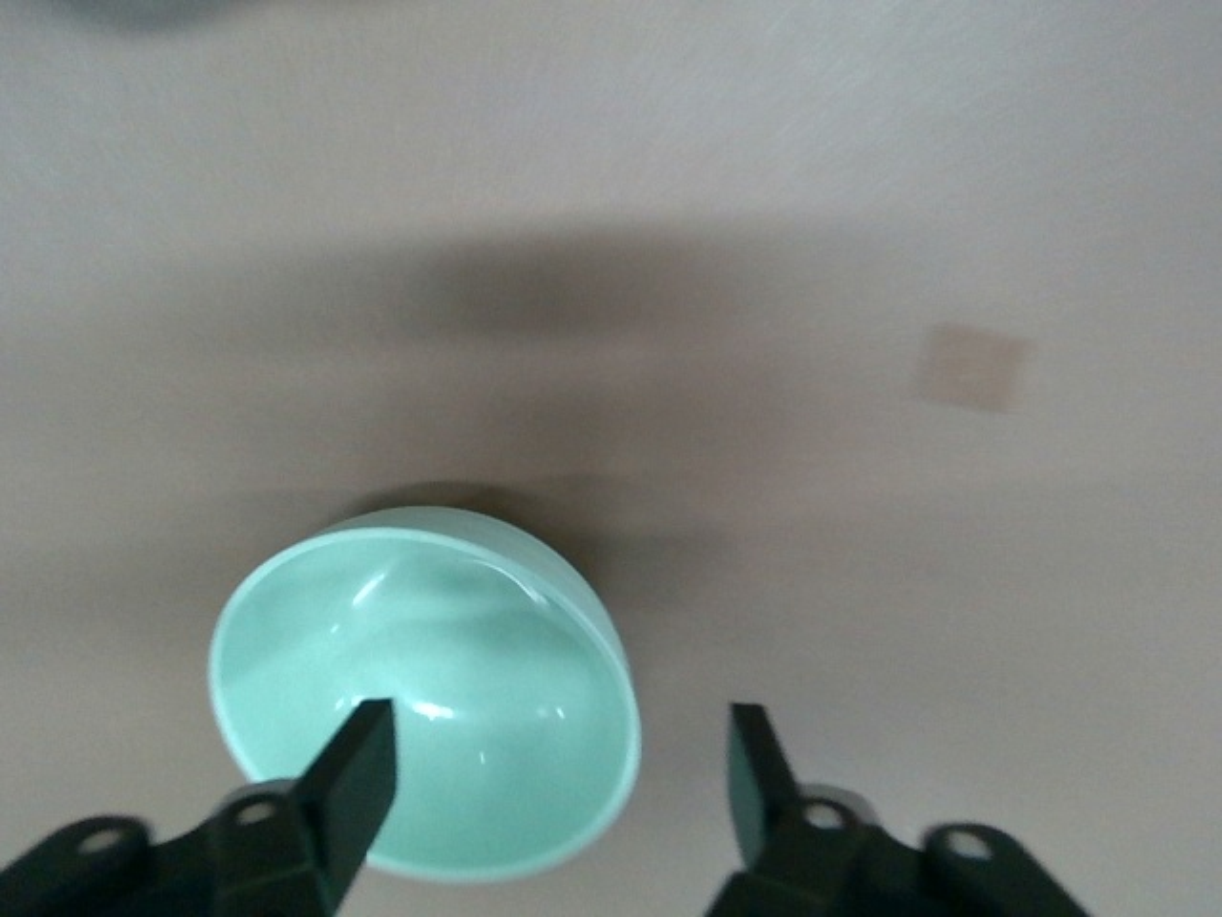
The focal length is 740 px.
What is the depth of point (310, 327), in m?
0.229
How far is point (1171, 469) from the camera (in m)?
0.219
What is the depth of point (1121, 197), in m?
0.192
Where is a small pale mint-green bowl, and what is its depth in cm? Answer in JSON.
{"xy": [443, 612], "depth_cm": 25.1}
